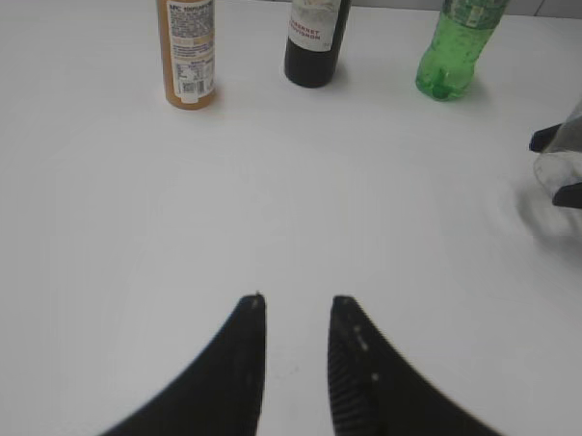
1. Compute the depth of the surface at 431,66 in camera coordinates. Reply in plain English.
Close to 52.5 cm.
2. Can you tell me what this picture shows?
A mostly empty white surface with several bottles or cans partly visible along the top, a clear object held by dark prongs at the right edge, and blurry dark gripper fingers at the bottom.
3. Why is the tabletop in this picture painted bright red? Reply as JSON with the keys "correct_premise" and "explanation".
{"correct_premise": false, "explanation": "The tabletop is not bright red; it is white or very pale grey."}
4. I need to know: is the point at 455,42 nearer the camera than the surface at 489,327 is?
no
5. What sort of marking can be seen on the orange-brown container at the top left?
Fine printed text on a pale label
